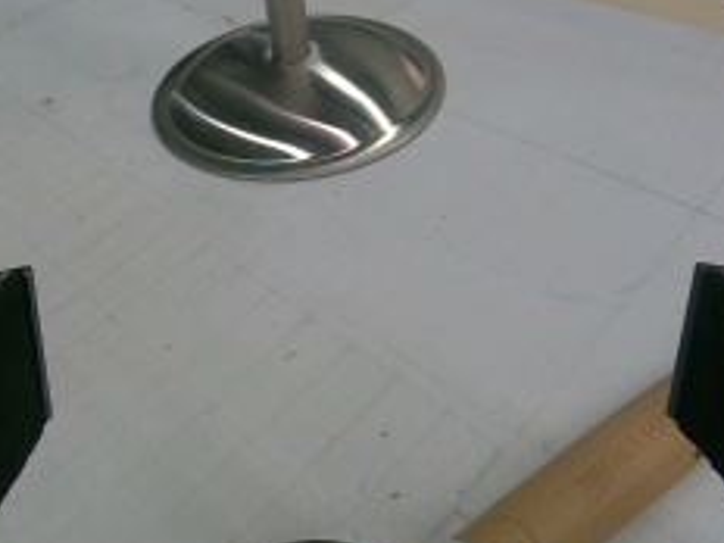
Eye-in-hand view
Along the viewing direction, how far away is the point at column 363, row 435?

~209 millimetres

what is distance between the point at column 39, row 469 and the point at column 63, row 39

~297 millimetres

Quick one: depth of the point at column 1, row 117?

~343 millimetres

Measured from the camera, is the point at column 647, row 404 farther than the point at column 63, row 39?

No

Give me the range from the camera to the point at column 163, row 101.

~337 millimetres

